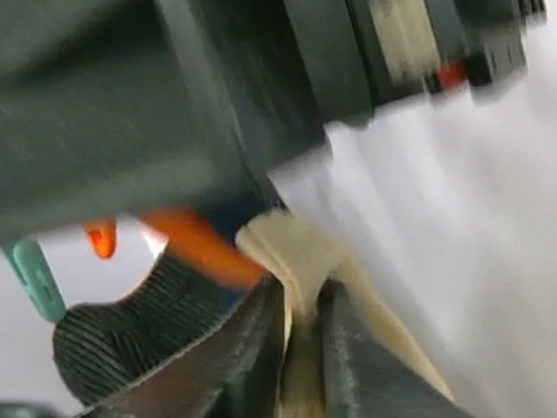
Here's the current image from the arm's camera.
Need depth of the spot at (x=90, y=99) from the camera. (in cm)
8.5
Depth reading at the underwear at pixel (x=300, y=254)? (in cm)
14.5
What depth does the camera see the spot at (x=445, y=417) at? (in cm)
7.5
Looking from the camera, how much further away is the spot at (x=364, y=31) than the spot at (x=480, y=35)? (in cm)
6.9
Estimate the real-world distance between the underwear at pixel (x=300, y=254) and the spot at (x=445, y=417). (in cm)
7.3
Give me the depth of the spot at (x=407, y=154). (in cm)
45.0
